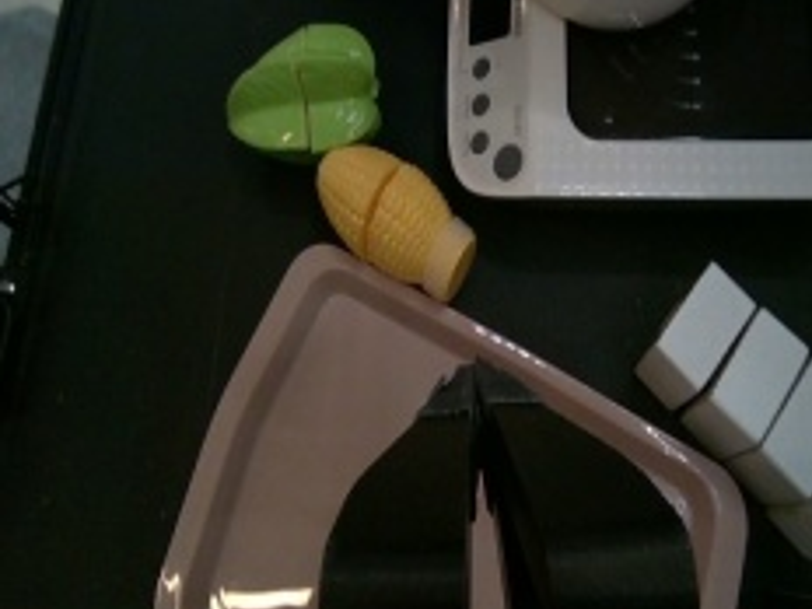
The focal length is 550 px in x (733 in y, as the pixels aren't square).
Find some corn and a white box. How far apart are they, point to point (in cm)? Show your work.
Corn: pixel (386, 211), depth ~ 24.2 cm
White box: pixel (708, 323), depth ~ 21.0 cm
Offset across the image ~ 13.2 cm
Depth offset = 24.2 - 21.0 = 3.2 cm
Straight-line distance = sqrt(offset across the image**2 + depth offset**2) = sqrt(13.2**2 + 3.2**2) = 13.6 cm
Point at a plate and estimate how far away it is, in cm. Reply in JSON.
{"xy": [344, 358], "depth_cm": 25.8}
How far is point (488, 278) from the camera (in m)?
0.262
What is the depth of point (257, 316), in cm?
26.7
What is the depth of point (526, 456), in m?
0.095
